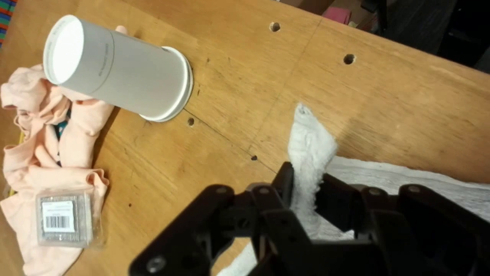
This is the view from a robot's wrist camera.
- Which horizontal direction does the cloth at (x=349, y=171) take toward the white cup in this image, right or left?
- Left
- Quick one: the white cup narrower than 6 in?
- Yes
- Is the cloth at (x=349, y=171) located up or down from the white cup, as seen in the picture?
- Down
